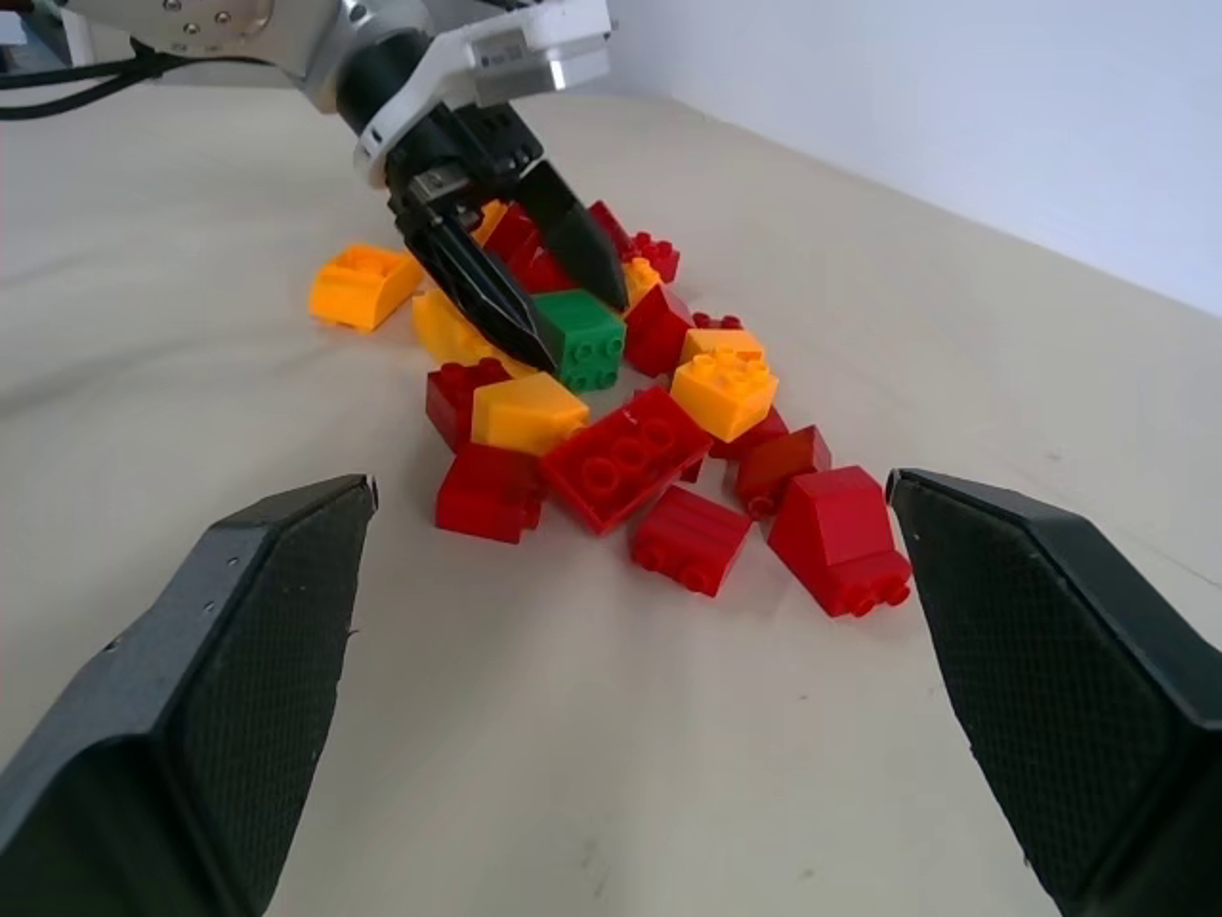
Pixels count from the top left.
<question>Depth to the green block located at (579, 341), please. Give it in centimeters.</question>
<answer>31.0</answer>
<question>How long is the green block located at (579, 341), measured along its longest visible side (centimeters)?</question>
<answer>4.5</answer>
